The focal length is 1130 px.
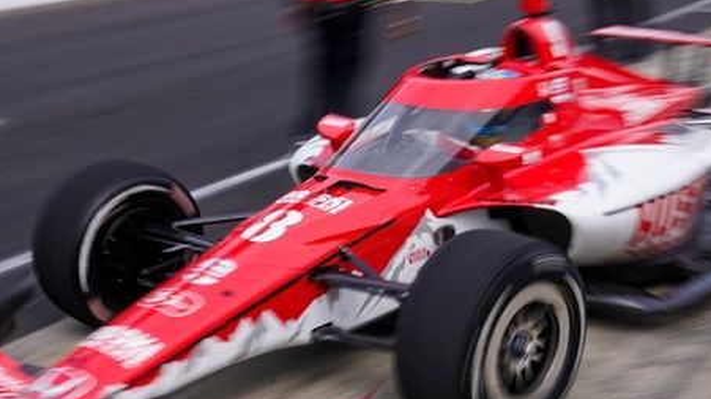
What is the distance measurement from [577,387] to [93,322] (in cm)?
187

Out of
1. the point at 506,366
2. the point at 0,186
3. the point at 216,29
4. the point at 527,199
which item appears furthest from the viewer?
the point at 216,29

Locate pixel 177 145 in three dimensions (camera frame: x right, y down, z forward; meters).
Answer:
(-1.18, -0.36, 7.59)

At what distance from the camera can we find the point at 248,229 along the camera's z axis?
13.7ft

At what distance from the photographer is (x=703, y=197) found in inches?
189

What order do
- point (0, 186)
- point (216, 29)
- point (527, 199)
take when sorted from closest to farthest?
point (527, 199), point (0, 186), point (216, 29)

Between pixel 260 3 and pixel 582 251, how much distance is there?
980cm

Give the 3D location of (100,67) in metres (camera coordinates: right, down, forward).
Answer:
(-2.28, -1.19, 10.26)

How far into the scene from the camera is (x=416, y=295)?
11.5 ft

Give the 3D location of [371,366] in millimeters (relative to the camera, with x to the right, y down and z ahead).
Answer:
(61, 626, 4285)

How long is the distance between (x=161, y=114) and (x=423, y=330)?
5.42 metres

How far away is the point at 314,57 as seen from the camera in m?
7.41

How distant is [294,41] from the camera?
11.1m

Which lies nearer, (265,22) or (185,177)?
(185,177)

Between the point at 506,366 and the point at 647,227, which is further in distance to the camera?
the point at 647,227

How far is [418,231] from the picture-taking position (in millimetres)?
4209

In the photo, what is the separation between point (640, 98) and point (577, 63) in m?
0.42

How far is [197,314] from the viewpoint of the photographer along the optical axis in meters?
3.73

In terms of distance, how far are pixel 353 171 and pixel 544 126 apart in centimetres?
85

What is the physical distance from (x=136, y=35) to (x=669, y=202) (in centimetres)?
815

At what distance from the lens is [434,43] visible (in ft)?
35.4

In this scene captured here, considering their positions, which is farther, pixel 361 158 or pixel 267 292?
pixel 361 158

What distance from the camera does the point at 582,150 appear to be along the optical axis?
473cm
